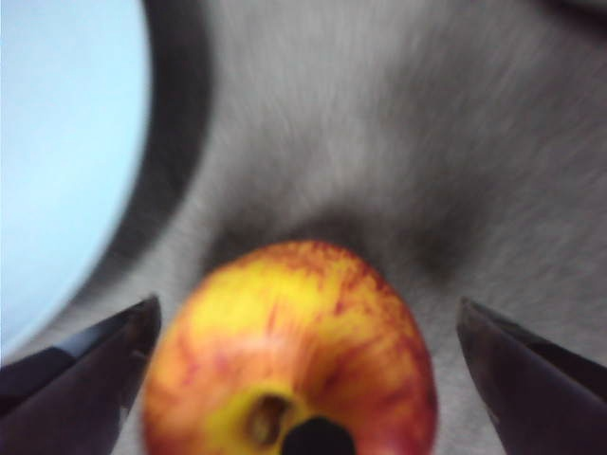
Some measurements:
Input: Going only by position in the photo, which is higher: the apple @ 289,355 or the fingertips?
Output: the fingertips
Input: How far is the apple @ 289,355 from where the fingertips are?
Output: 4.9 centimeters
